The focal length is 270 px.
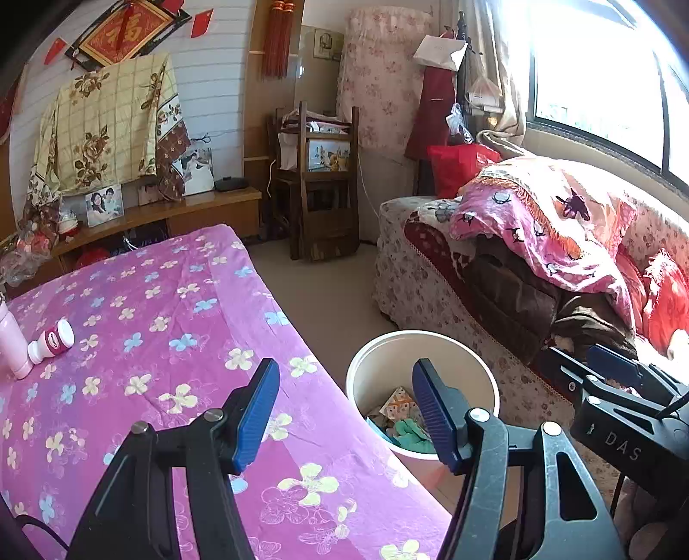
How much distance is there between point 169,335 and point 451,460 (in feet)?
1.268

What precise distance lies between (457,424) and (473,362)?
433 millimetres

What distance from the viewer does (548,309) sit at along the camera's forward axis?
46.9 centimetres

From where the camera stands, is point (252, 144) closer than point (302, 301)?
No

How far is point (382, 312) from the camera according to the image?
3.760 ft

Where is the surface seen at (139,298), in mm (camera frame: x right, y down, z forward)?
(-386, 4, 392)

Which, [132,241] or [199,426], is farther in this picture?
[132,241]

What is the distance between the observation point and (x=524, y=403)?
0.539 meters

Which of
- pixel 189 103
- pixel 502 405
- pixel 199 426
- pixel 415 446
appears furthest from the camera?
pixel 189 103

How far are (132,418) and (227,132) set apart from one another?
1663 mm

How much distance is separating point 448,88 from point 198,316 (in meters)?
1.474

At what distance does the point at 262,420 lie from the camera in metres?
0.088

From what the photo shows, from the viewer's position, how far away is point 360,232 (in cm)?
167.3

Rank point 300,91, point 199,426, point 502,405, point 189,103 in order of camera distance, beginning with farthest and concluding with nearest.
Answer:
point 300,91
point 189,103
point 502,405
point 199,426

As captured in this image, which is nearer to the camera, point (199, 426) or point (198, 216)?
point (199, 426)

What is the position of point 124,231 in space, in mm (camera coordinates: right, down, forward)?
(-1197, -353, 1043)

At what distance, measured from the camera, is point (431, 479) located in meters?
0.521

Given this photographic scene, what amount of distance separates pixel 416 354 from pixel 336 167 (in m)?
1.232

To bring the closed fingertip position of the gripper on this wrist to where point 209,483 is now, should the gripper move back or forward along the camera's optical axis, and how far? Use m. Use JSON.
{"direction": "back", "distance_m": 0.084}

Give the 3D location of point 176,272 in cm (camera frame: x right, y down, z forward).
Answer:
(-35.5, -5.1, 48.0)

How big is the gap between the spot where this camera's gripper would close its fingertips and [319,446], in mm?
143

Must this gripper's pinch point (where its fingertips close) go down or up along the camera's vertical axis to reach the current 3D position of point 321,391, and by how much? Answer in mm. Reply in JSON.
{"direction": "down", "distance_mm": 71}

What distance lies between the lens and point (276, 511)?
0.529ft

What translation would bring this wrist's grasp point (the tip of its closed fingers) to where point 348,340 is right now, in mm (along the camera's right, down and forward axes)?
(16, 134, 860)

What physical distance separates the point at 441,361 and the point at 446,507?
413mm

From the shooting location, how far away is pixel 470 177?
32.21 inches

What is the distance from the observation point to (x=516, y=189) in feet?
1.775
